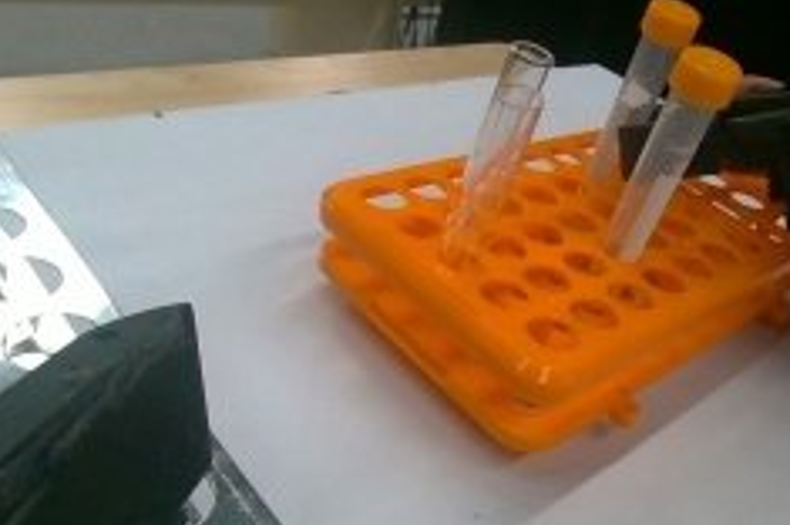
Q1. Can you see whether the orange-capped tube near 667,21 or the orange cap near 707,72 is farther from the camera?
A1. orange-capped tube

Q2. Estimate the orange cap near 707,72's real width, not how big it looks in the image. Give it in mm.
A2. 20

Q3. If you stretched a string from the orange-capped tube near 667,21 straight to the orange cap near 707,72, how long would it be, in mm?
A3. 61

